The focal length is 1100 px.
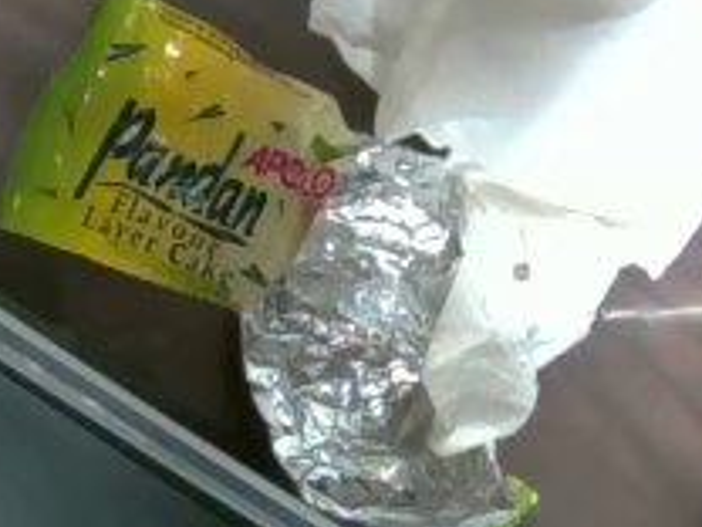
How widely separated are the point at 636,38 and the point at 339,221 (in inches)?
2.88

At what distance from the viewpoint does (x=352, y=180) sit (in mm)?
245

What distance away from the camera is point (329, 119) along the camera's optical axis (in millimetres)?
241

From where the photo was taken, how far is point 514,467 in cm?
28.2

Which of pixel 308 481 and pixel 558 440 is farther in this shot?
pixel 558 440

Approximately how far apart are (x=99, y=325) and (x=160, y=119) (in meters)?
0.06

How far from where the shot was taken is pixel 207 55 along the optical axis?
8.75 inches

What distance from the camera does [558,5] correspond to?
20.2cm

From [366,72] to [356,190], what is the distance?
32 mm

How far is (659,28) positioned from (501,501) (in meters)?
0.10

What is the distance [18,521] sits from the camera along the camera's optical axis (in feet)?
0.79

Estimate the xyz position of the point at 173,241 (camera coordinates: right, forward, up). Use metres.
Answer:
(-0.039, 0.234, 0.005)

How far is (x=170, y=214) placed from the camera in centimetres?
23.1

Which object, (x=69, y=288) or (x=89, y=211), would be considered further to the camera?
(x=69, y=288)

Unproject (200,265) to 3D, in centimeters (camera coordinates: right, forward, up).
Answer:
(-3.3, 23.8, 0.0)

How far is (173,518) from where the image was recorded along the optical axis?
9.91 inches

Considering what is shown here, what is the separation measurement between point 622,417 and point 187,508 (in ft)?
0.38

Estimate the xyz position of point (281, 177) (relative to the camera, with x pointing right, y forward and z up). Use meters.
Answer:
(-0.016, 0.240, 0.019)

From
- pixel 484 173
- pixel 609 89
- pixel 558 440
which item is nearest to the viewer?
pixel 609 89

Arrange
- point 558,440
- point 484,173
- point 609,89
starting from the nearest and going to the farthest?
point 609,89 < point 484,173 < point 558,440

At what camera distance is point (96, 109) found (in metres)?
0.22

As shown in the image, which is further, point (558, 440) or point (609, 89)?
point (558, 440)

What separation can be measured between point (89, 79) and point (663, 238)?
0.450ft
